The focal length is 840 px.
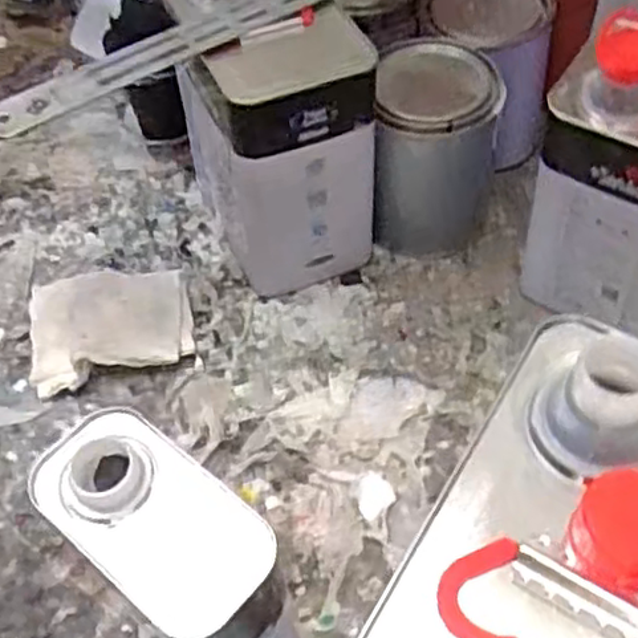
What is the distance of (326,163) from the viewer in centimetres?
56.1

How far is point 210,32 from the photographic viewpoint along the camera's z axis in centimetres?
54.8

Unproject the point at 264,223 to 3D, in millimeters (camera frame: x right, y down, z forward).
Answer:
(-39, -68, 605)

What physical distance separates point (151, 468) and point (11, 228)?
41.1 cm

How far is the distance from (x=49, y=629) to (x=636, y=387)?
40.4 cm

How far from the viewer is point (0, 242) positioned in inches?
28.04

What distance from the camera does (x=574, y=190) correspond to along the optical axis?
525 millimetres

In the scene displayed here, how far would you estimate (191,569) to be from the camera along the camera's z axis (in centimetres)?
35.2

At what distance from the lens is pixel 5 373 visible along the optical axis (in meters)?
0.62

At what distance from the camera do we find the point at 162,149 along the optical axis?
779 mm

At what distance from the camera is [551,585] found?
25.9 cm

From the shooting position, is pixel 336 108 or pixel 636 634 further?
pixel 336 108

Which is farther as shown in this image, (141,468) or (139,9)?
(139,9)

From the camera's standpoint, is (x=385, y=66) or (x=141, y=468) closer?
(x=141, y=468)

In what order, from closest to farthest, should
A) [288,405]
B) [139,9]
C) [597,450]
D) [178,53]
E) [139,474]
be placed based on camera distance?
[597,450], [139,474], [178,53], [288,405], [139,9]

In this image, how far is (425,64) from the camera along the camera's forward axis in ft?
2.02

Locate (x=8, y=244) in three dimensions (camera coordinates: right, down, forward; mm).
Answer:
(-259, -62, 709)

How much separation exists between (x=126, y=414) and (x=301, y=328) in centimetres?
26.8

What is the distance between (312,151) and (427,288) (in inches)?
6.45

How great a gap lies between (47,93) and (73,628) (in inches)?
12.84

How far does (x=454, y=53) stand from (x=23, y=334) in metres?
0.38

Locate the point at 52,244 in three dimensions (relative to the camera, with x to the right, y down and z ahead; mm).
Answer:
(-221, -61, 705)

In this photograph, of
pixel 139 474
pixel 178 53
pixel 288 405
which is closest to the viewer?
pixel 139 474
